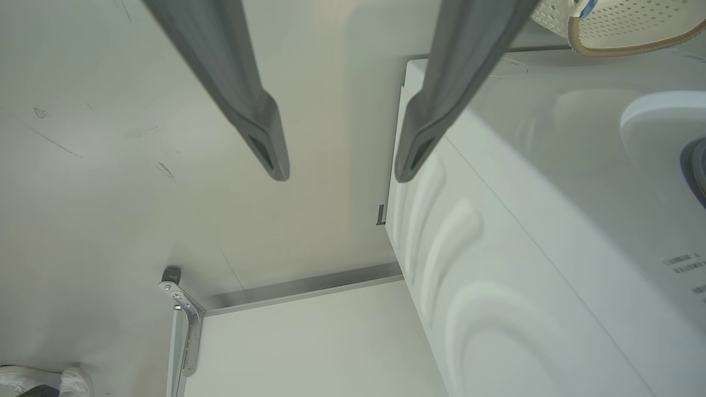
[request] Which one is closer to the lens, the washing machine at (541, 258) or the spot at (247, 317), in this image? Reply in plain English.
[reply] Of the spot at (247, 317) and the washing machine at (541, 258), the one nearer the lens is the washing machine at (541, 258).
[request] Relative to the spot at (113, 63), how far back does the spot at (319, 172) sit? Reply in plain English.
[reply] Behind the spot at (113, 63), at a greater camera distance, sits the spot at (319, 172), by 21.5 cm.
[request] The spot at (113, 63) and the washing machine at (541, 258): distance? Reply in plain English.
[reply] The distance from the spot at (113, 63) to the washing machine at (541, 258) is 57.4 cm.
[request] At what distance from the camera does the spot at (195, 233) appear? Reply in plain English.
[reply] The range from the camera to the spot at (195, 233) is 62.7 cm.
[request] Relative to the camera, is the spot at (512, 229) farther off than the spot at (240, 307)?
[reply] No.
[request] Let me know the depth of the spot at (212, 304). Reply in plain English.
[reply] From the lens, the spot at (212, 304) is about 85.8 cm away.
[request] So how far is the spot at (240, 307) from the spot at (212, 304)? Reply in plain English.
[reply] The estimated distance from the spot at (212, 304) to the spot at (240, 307) is 16.2 cm.
